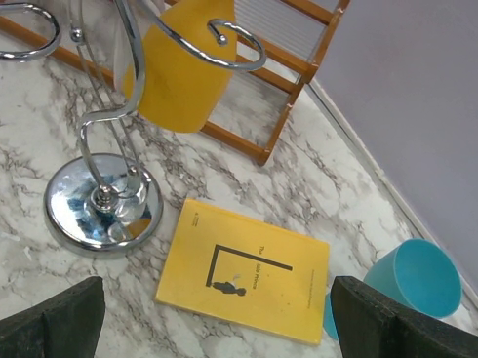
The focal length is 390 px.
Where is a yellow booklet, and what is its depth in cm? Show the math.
Pixel: (237, 268)
Opposite edges: (170, 249), (324, 294)
Apparent size = sqrt((324 - 170)^2 + (294 - 249)^2) = 160 px
Physical size: about 21.3 cm
Distance = focal length * physical size / apparent size = 390 * 21.3 / 160 = 51.9 cm
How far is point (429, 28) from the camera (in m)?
0.53
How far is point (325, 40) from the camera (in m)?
0.50
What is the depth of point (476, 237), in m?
0.59
